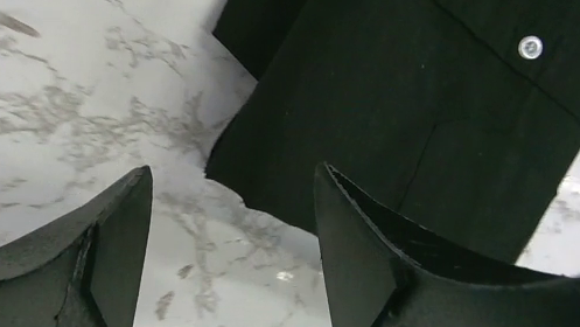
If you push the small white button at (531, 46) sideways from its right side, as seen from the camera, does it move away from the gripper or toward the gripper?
toward the gripper
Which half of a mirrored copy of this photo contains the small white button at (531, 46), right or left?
left
